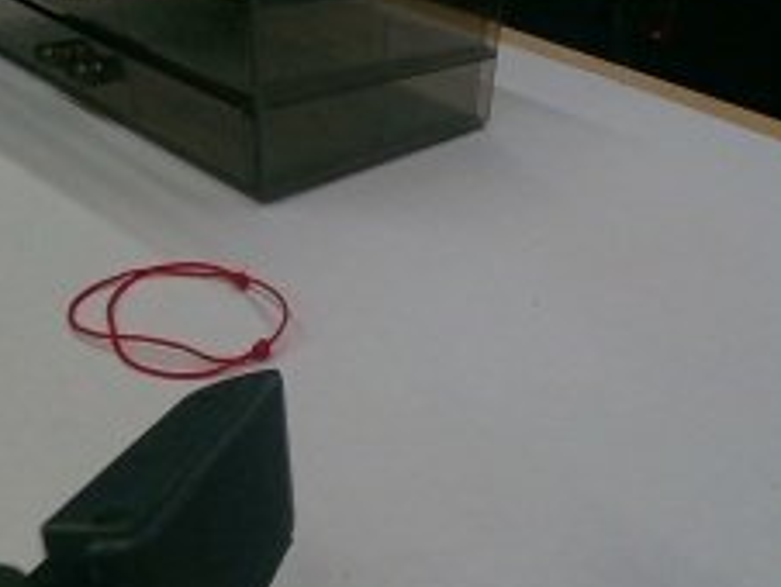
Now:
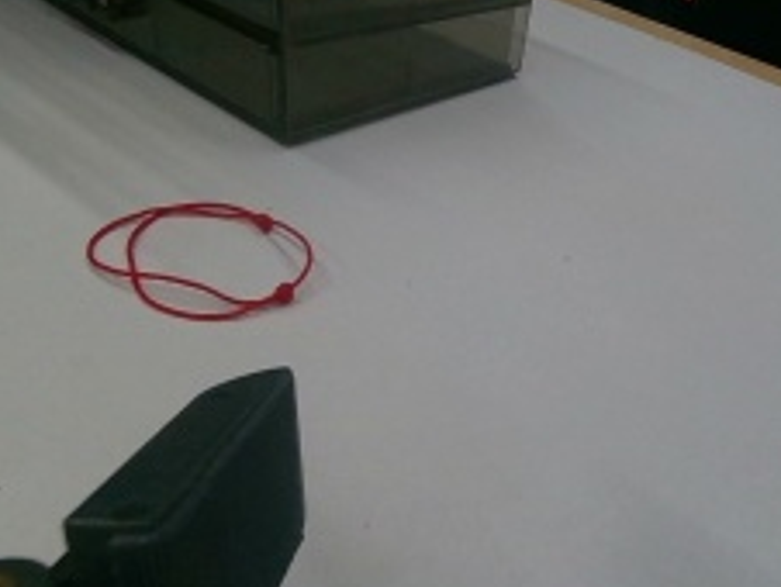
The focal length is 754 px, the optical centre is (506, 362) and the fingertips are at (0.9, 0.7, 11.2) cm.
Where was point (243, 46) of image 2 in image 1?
[217, 108]
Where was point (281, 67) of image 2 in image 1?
[255, 128]
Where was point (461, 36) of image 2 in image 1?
[430, 90]
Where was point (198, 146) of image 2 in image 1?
[176, 206]
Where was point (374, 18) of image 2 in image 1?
[345, 78]
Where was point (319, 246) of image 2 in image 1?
[295, 301]
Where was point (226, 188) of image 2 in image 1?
[203, 247]
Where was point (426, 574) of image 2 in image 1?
out of view
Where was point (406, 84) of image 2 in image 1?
[377, 138]
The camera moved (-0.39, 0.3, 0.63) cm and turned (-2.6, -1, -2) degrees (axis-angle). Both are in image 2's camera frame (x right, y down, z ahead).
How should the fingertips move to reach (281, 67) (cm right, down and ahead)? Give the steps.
Same point in image 1: (255, 128)
Lens distortion: small
Without the rotation = (255, 128) rotated by (2.6, 1, 2) degrees = (275, 83)
Disparity in y = 83 - 67 = 16 px
Pixels from centre = 83 - 362 = -279 px
Depth = (focal length * move down - pixels from centre * move ahead) / disparity = (754 * 0.3 - (-279) * 0.63) / 16 = (226.2 - (-175.77)) / 16 = 401.97 / 16 = 25.1 cm
Right of the camera = (x - centre x) * depth / focal length = (281 - 506) * 25.1 / 754 = -7.5 cm
Down from the camera = (y - centre y) * depth / focal length = (67 - 362) * 25.1 / 754 = -9.8 cm
From the fingertips = (right, down, depth) - fingertips = (-7.5, -9.8, 25.1) - (0.9, 0.7, 11.2) = (-8.4, -10.5, 13.9) cm
Between the fingers? no
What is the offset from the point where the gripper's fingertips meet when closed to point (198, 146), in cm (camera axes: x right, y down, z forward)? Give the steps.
Same point in image 1: (176, 206)
Lens distortion: small
Without the rotation = (176, 206) rotated by (2.6, 1, 2) degrees = (194, 160)
Disparity in y = 160 - 146 = 14 px
Pixels from centre = 160 - 362 = -202 px
Depth = (focal length * move down - pixels from centre * move ahead) / disparity = (754 * 0.3 - (-202) * 0.63) / 14 = (226.2 - (-127.26)) / 14 = 353.46 / 14 = 25.2 cm
Right of the camera = (x - centre x) * depth / focal length = (198 - 506) * 25.2 / 754 = -10.3 cm
Down from the camera = (y - centre y) * depth / focal length = (146 - 362) * 25.2 / 754 = -7.2 cm
From the fingertips = (right, down, depth) - fingertips = (-10.3, -7.2, 25.2) - (0.9, 0.7, 11.2) = (-11.2, -7.9, 14.0) cm
Between the fingers? no
